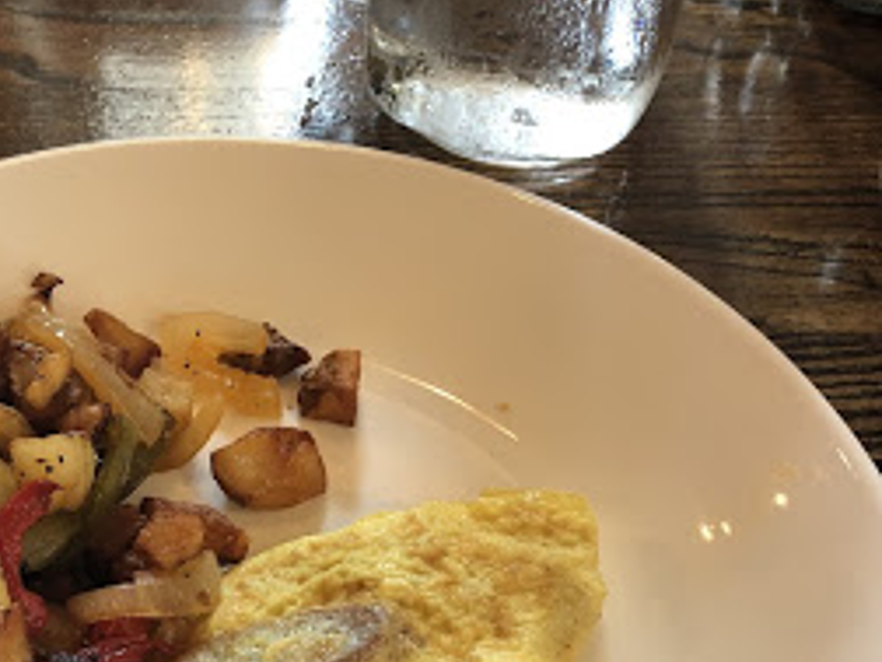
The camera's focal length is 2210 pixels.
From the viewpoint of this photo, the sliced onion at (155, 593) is 44.5 cm away.
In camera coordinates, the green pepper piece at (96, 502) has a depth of 45.8 cm.
